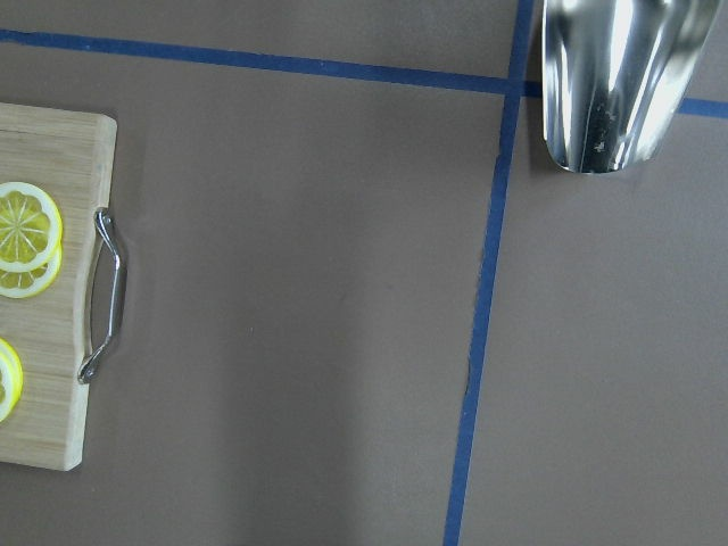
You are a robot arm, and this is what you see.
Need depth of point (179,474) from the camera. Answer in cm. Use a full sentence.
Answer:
The range from the camera to point (179,474) is 37.7 centimetres.
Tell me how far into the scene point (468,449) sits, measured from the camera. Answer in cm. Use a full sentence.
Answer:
The camera is separated from point (468,449) by 36.4 centimetres.
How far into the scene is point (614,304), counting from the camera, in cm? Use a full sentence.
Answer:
Measured from the camera, point (614,304) is 35.5 centimetres away.
